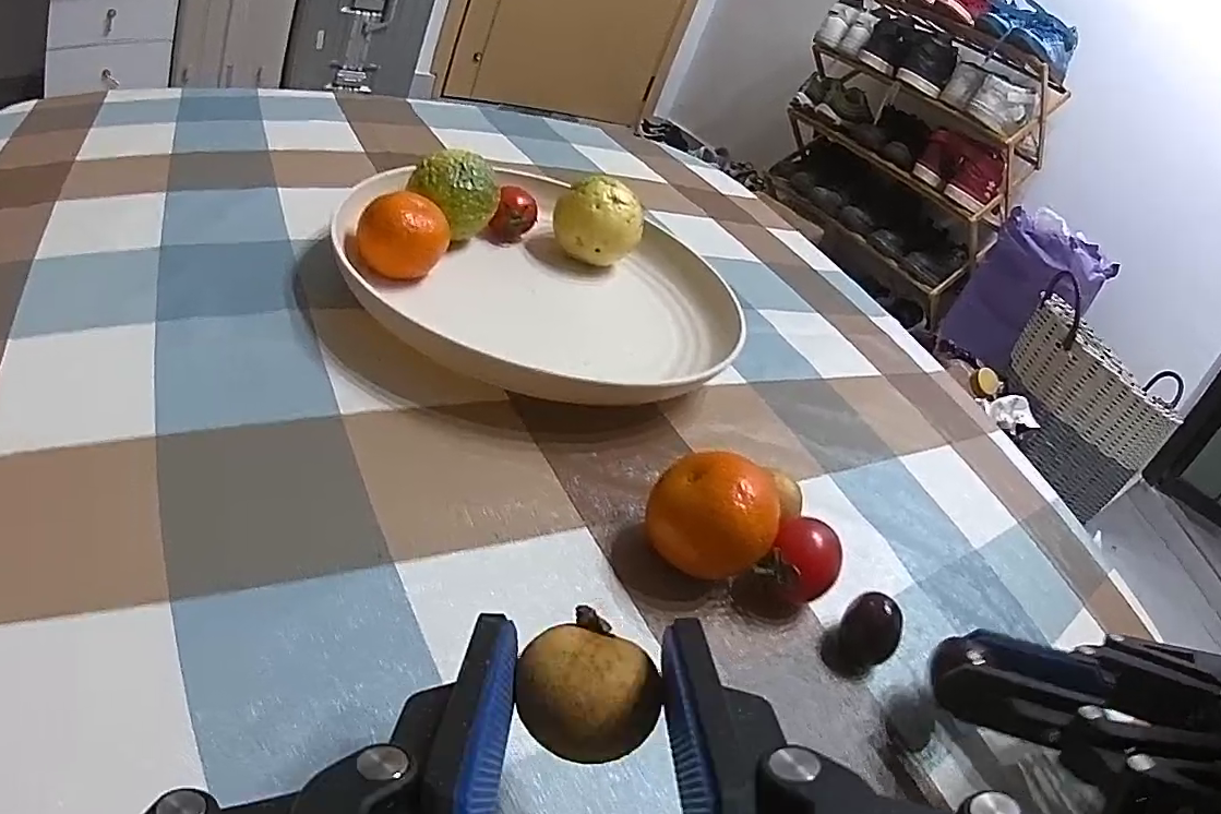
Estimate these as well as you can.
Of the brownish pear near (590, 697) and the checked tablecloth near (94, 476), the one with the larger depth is the checked tablecloth.
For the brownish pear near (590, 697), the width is 2.7 cm.
